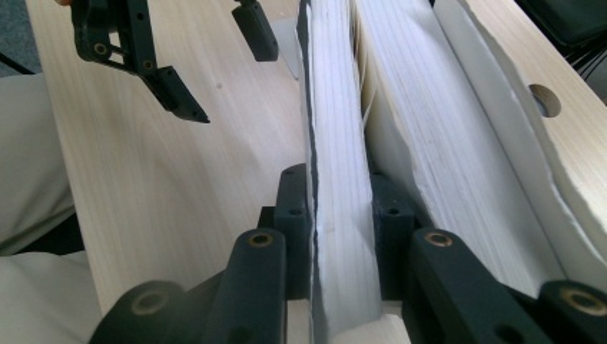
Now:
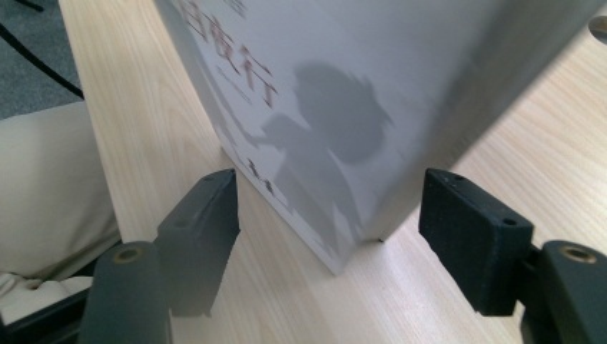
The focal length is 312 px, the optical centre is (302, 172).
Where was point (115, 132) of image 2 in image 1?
[82, 138]
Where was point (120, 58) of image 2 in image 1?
hidden
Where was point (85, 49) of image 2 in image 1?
[49, 38]
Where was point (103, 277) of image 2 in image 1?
on the gripper
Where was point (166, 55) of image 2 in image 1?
hidden
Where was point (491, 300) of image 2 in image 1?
on the gripper
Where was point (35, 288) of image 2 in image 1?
out of view
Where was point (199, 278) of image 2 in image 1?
on the gripper
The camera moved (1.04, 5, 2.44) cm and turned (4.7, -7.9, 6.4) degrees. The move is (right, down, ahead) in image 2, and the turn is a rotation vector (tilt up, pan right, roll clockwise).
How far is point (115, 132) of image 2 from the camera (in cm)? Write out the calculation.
Same point in image 1: (82, 138)
Lens distortion: small
With the camera's turn undone = (82, 138) rotated by (-4.7, 7.9, -6.4) degrees = (141, 186)
Shift in y = 186 - 132 = 54 px
Pixels from centre = 186 - 172 = 14 px
Depth = (focal length · move down - pixels from centre · move ahead) / shift = (312 · 5 - 14 · 2.44) / 54 = (1560 - 34.16) / 54 = 1525.84 / 54 = 28.3 cm
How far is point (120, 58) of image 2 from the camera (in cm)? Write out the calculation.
Same point in image 1: hidden, so can't triangulate
Depth ≈ 32.1 cm
